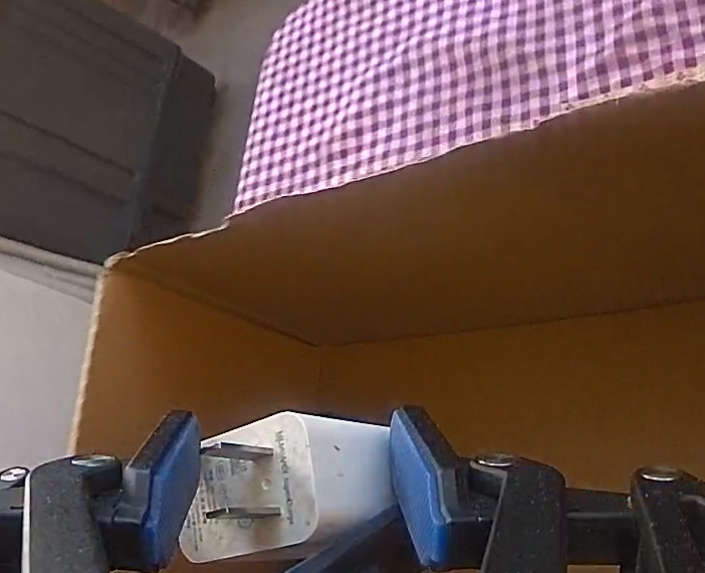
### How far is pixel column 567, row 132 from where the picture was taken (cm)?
14.1

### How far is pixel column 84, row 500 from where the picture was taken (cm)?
8.4

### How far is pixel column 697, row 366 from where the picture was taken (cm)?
21.2

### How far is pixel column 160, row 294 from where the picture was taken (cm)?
25.6

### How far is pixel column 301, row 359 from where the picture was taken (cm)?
30.1

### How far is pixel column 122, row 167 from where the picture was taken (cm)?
114.9

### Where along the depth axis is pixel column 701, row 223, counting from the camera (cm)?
16.6

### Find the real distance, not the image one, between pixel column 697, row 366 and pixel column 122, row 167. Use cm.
107.1

